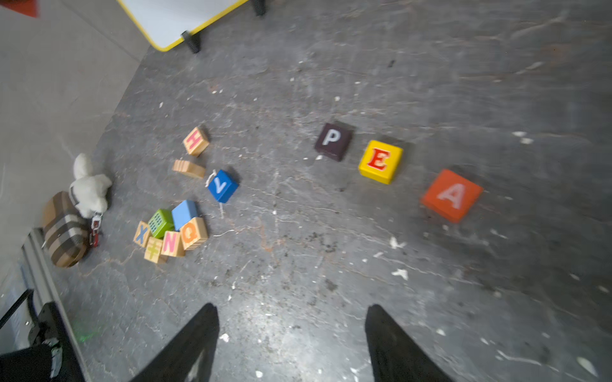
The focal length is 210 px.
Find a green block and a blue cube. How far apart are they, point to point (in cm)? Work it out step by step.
Green block: pixel (160, 223), depth ≈ 29.6 cm
Blue cube: pixel (222, 187), depth ≈ 27.1 cm
Difference in the image plane ≈ 10.4 cm
Depth difference = 29.6 − 27.1 = 2.5 cm
Straight-line distance = √(difference in the image plane² + depth difference²) = √(10.4² + 2.5²) = 10.7 cm
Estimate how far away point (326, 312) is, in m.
0.20
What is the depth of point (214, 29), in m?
0.38
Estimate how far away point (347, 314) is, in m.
0.20
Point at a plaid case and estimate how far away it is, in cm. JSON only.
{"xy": [64, 226], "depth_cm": 37.5}
